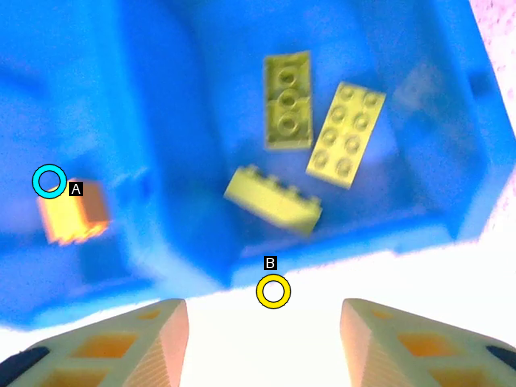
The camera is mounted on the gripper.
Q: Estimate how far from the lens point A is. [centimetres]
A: 27.0
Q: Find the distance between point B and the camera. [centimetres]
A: 24.5
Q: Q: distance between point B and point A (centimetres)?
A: 21.3
